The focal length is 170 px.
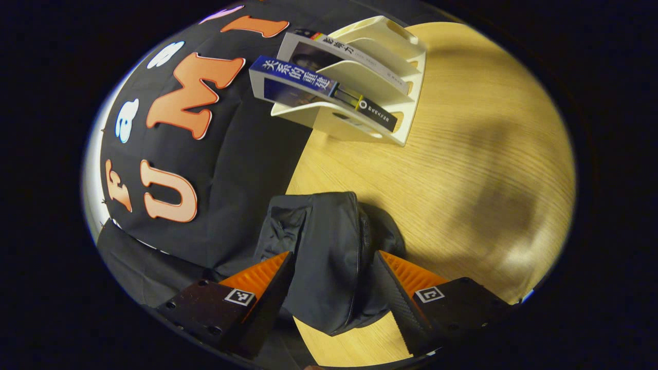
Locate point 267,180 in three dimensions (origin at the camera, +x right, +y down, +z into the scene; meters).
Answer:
(-0.273, -0.046, 0.701)

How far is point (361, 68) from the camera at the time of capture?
17.1cm

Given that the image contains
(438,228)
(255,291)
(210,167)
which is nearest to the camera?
(255,291)

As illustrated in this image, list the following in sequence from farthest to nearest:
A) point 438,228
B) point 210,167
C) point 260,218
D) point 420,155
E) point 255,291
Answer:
point 260,218, point 210,167, point 420,155, point 438,228, point 255,291

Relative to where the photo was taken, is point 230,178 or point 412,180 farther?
point 230,178

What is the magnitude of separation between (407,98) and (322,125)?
6.90 inches

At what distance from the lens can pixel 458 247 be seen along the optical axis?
127 mm

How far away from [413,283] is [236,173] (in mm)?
707

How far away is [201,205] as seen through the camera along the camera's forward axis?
1.952 feet

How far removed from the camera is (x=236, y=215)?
27.83 inches

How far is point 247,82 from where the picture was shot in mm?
441

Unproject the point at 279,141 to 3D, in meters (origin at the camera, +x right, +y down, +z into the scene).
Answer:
(-0.204, -0.227, 0.642)

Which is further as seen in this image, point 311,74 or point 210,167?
point 210,167

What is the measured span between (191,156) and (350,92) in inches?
25.06

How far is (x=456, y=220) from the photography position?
5.54 inches

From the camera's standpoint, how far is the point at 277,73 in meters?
0.161

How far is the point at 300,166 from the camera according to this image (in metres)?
0.687

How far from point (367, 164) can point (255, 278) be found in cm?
28.0

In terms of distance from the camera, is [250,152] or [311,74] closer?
[311,74]

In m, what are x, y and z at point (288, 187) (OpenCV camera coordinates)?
(-0.191, -0.008, 0.771)

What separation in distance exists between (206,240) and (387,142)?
96.8 centimetres

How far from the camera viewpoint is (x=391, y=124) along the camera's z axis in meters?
0.247

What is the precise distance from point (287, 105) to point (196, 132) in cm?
42.9
